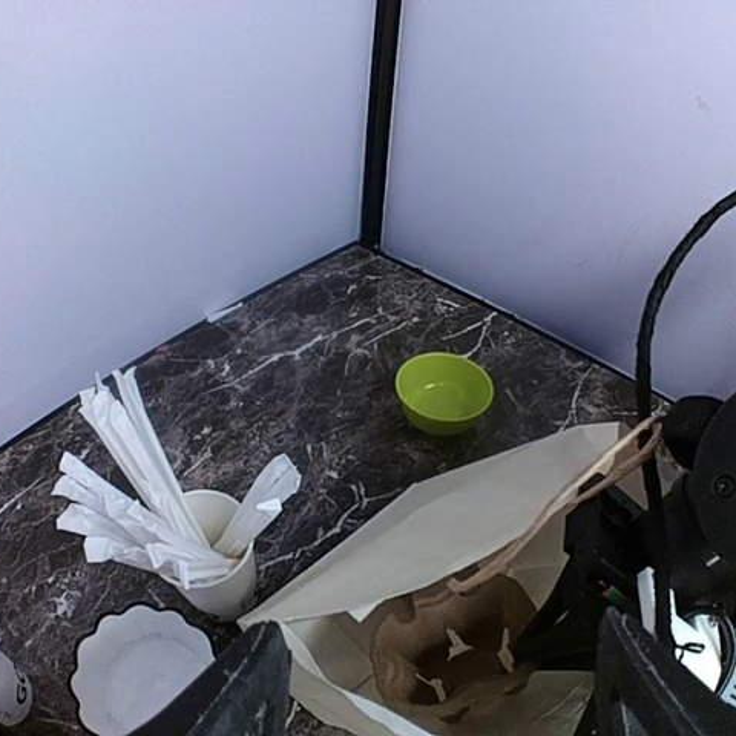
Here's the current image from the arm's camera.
[request] Compute the norm of the vector from the brown cardboard cup carrier at (459, 652) to the green bowl at (443, 391).
a: 372 millimeters
b: 171 millimeters
[reply] a
[request] width of the green bowl?
a: 243 millimeters
b: 26 millimeters
c: 54 millimeters
d: 115 millimeters
[reply] d
[request] Need to know the nearer one: the green bowl or the brown cardboard cup carrier.
a: the green bowl
b: the brown cardboard cup carrier
[reply] b
